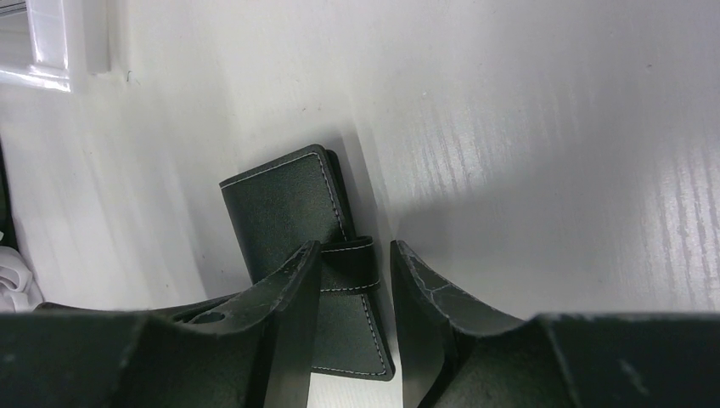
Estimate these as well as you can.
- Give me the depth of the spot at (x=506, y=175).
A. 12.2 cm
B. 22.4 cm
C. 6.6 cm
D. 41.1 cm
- A.
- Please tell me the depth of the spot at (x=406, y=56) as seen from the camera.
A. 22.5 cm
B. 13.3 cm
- B.
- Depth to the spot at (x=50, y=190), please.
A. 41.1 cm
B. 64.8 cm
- A.
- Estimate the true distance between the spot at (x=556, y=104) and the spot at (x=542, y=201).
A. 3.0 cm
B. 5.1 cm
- A.
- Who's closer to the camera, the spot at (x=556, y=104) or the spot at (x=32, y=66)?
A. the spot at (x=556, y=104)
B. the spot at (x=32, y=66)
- A.
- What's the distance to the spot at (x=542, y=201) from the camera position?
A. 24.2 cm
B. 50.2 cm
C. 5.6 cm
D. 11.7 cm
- D.
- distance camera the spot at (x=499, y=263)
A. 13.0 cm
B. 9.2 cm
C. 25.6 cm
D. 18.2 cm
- A.
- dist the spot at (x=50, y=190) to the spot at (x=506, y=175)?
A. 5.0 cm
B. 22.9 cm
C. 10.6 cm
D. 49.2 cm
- D.
